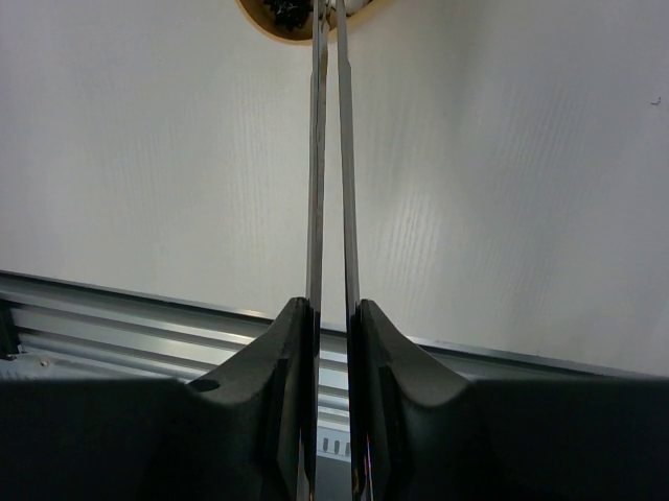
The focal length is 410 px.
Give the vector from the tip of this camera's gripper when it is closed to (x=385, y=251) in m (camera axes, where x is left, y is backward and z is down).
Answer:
(-0.036, -0.152, -0.022)

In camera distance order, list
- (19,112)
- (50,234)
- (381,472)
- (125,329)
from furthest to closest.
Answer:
(125,329)
(50,234)
(19,112)
(381,472)

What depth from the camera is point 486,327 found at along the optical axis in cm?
31.2

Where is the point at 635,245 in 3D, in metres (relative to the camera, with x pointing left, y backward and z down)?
(-0.196, -0.267, -0.006)

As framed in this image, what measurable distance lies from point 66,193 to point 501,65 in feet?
1.11

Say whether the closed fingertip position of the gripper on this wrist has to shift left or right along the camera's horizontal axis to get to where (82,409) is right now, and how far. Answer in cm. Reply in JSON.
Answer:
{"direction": "left", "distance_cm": 1.9}

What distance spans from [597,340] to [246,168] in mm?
288

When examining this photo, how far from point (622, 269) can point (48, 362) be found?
52.4 cm

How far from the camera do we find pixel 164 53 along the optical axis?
27.1cm

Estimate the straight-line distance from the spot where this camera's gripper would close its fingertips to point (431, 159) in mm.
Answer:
158

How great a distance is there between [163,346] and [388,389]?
0.35 metres

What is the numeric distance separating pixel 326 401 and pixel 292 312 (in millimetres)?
269

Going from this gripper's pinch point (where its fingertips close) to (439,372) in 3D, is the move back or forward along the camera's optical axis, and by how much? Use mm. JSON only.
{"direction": "back", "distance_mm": 67}

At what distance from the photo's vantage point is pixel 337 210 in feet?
0.98

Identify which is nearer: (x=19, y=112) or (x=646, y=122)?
(x=646, y=122)

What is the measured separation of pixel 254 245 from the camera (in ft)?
1.05

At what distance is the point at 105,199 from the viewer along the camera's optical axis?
32.7cm

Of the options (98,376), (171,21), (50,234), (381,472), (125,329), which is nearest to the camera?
(381,472)

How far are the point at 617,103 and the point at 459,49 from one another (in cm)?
9.7

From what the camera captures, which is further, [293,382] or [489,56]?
[489,56]

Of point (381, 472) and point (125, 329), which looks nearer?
point (381, 472)

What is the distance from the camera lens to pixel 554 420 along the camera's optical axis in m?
0.03

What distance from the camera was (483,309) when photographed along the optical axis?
0.31m

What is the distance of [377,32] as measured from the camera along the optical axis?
0.24 metres

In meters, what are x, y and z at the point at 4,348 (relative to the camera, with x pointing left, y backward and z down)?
(0.338, -0.409, 0.094)

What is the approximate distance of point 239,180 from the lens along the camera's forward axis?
0.30 metres

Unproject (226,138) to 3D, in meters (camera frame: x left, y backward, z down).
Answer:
(0.079, -0.288, -0.082)
